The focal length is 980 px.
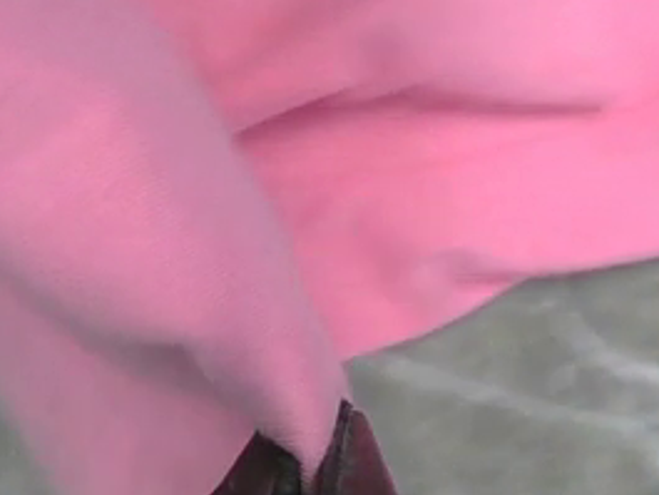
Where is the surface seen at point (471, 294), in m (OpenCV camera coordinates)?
(0.043, 0.014, 0.294)

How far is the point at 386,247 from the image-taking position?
0.938ft

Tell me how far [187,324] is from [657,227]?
7.18 inches

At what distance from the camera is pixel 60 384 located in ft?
0.849

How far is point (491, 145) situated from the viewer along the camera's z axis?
0.281 meters

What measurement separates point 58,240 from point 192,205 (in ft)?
0.083

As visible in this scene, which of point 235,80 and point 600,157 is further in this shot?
point 600,157

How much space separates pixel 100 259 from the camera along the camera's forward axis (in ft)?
0.580

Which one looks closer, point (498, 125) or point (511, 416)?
point (498, 125)

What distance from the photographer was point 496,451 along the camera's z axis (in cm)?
30.9

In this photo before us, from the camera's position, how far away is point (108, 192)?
0.182 meters

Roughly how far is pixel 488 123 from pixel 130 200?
0.129 m

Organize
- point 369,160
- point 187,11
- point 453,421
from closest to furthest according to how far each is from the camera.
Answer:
point 187,11, point 369,160, point 453,421

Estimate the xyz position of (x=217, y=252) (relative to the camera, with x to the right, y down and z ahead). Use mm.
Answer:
(-20, 1, 174)

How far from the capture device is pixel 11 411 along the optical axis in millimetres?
274

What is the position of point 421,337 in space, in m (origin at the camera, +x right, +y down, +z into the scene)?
(0.028, 0.027, 0.297)

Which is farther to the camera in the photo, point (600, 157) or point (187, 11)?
point (600, 157)

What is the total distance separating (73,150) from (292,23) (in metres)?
0.095

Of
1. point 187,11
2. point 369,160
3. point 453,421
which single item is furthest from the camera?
point 453,421

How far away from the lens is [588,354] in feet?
1.016

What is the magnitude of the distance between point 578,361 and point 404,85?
0.107 metres

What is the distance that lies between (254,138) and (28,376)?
8.9 centimetres

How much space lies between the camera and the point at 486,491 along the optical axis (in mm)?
311
